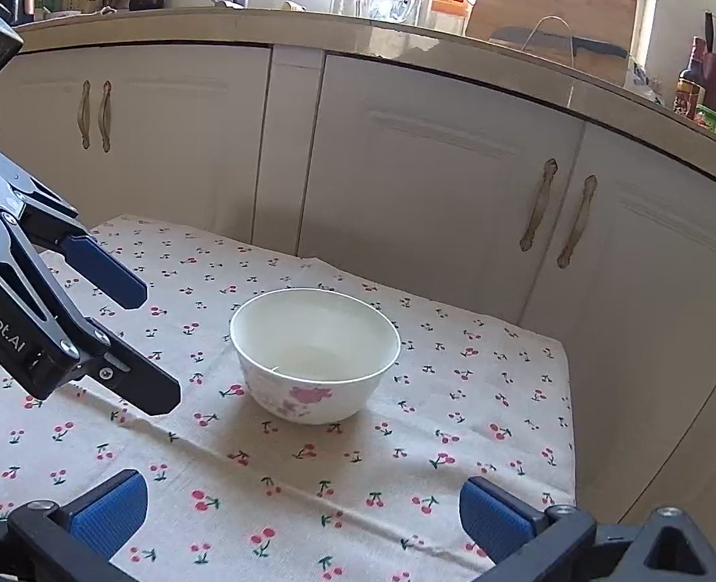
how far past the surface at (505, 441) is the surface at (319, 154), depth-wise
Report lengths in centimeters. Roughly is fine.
40cm
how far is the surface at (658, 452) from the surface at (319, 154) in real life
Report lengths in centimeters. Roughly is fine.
76cm
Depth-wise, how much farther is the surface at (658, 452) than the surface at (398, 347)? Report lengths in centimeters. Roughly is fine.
41cm
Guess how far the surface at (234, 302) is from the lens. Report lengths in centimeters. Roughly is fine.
43cm
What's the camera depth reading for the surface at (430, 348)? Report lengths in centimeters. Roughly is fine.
41cm
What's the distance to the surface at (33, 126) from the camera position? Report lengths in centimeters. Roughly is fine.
85cm
